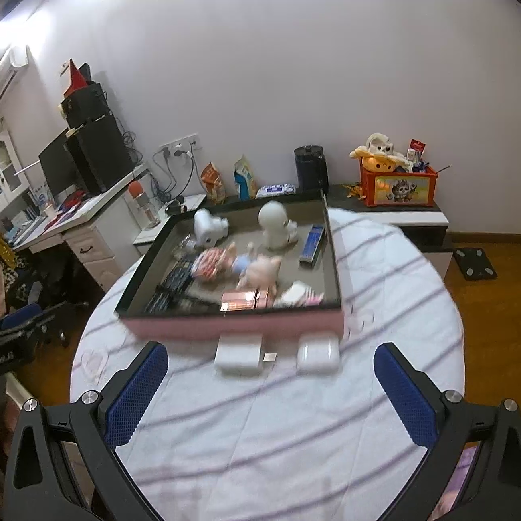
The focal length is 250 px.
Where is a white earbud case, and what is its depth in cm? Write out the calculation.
Location: (318, 353)
Edges: (297, 353), (339, 353)
Apparent span = 339 − 297 = 42 px
True span ≈ 4.1 cm
Depth = focal length × true span / apparent span = 250 × 4.1 / 42 = 24.4 cm
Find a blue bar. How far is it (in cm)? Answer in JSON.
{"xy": [312, 241], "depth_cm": 35.0}
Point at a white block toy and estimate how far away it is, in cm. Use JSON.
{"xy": [300, 295], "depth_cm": 26.9}
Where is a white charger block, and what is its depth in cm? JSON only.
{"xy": [240, 355], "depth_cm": 24.5}
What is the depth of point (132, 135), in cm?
107.8
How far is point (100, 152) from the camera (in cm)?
89.4
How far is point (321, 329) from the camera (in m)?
0.246
